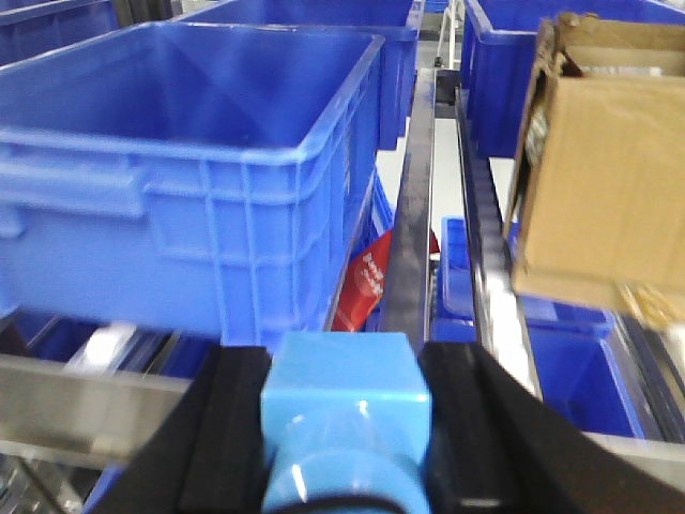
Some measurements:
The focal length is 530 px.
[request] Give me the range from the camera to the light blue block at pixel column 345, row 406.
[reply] 9.6 cm from the camera.
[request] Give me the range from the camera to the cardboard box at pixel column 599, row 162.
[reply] 40.2 cm from the camera.
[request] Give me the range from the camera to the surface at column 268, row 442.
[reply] 9.5 cm from the camera.
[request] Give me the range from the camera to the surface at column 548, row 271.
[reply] 46.2 cm from the camera.
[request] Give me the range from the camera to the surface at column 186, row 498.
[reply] 7.5 cm from the camera.
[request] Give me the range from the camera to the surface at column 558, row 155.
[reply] 40.9 cm from the camera.
